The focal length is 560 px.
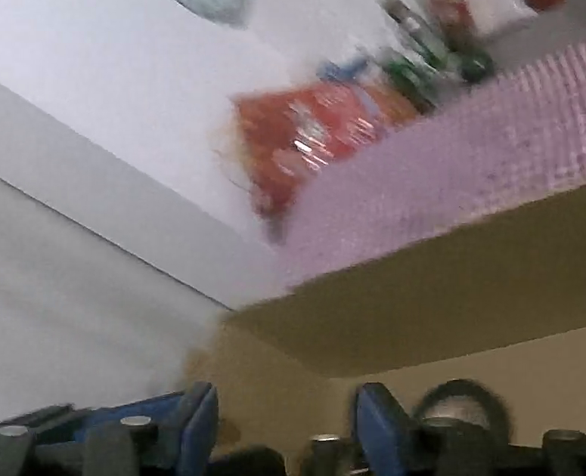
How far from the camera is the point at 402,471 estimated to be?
0.091 m

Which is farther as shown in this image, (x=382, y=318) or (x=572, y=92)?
(x=572, y=92)

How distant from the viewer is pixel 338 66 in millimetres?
1395

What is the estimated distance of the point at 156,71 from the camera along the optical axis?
1228mm

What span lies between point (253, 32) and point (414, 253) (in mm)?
1362

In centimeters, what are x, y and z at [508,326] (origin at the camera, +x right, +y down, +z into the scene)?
(12.7, 5.0, 31.6)

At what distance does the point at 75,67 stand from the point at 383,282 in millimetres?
987

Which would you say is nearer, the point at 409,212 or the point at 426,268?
the point at 426,268

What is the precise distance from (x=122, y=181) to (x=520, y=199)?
911 mm

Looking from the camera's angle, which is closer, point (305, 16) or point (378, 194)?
point (378, 194)

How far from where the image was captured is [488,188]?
426 mm

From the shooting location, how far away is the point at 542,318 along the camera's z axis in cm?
30.1

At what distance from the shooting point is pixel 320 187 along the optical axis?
61.9 centimetres

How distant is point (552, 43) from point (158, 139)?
0.882 meters

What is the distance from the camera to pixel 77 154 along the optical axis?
1.089 metres

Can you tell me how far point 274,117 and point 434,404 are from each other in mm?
941

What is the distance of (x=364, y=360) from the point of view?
39.4 cm

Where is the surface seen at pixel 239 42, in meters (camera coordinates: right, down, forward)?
(-0.142, -0.524, 1.465)

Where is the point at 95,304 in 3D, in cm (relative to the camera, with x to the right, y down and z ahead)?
(-47.9, 15.9, 132.5)

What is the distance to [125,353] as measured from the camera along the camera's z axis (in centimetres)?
136.0

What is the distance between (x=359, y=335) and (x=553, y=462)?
0.289 meters

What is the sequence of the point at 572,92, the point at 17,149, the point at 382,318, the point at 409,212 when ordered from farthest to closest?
1. the point at 17,149
2. the point at 409,212
3. the point at 572,92
4. the point at 382,318

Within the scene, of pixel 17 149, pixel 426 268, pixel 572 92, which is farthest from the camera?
pixel 17 149
